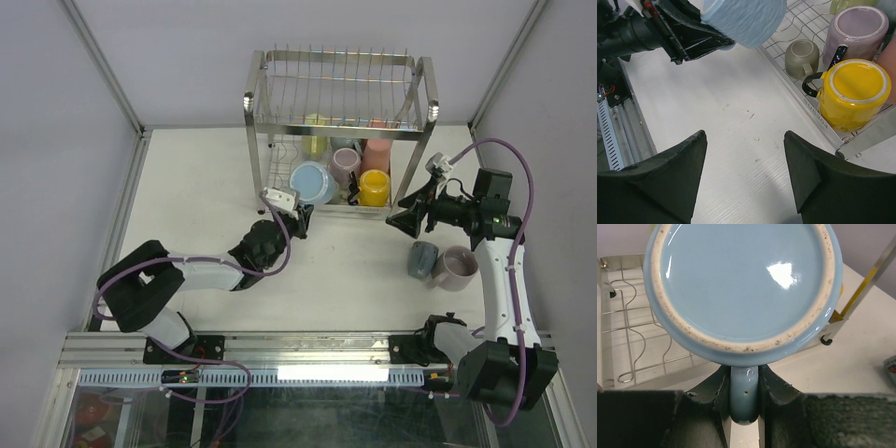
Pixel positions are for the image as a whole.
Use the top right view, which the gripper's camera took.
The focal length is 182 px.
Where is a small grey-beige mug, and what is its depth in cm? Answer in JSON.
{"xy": [801, 57], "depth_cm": 31.8}
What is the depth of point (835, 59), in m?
0.291
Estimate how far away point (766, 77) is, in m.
0.439
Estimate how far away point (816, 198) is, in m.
0.083
